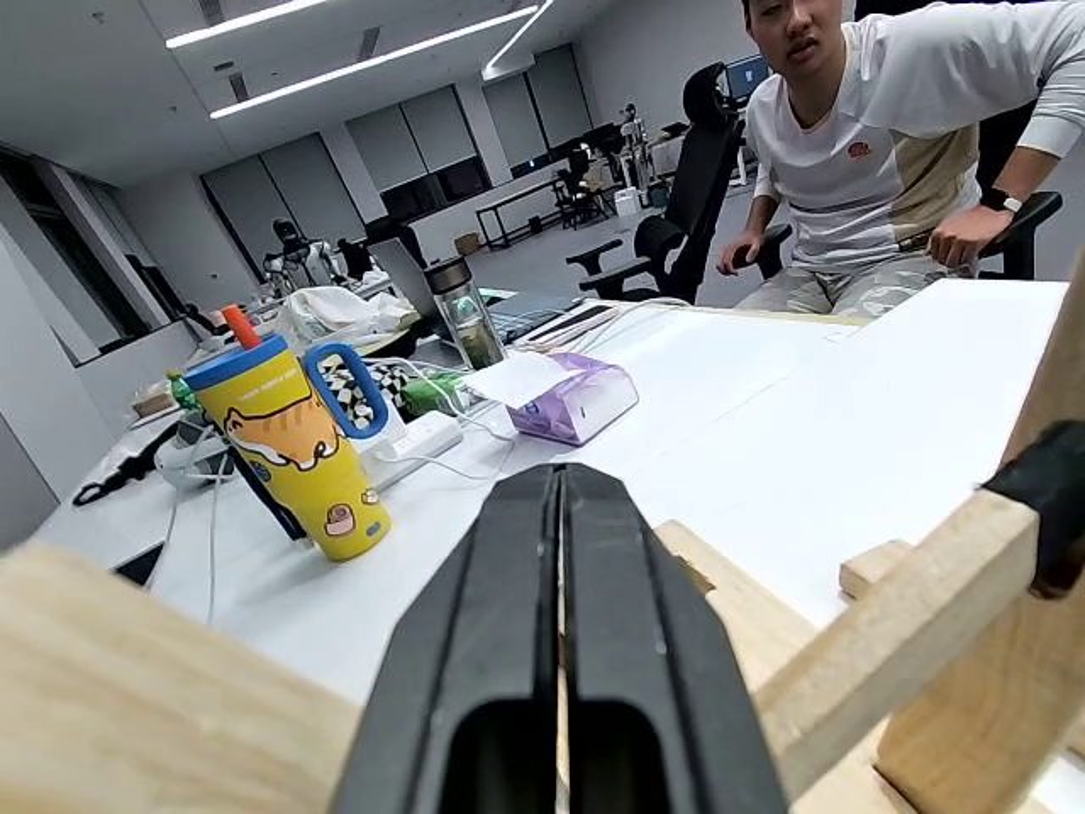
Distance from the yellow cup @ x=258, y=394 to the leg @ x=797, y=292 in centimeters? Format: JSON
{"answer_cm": 117.3}

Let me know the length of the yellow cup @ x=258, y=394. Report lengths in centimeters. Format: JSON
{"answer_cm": 20.8}

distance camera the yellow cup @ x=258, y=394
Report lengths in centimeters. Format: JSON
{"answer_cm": 41.5}

